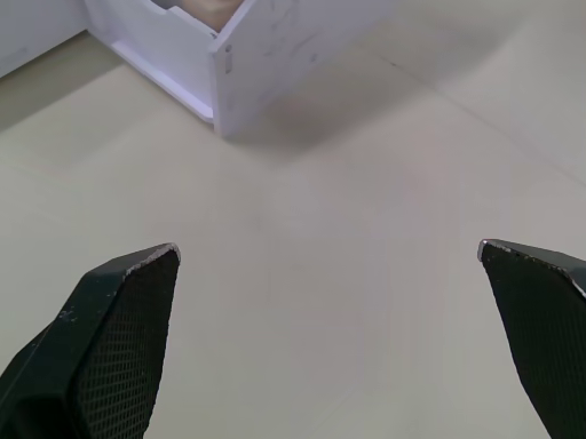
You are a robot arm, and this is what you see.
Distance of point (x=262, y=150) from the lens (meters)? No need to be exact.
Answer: 0.27 meters, roughly.
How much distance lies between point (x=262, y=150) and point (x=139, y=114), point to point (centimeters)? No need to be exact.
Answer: My estimate is 8 centimeters.
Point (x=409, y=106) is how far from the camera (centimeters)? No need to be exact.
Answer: About 31 centimeters from the camera.
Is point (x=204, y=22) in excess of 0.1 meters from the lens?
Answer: Yes
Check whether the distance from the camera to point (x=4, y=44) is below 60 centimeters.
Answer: Yes
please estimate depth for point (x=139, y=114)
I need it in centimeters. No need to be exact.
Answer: Around 28 centimeters.
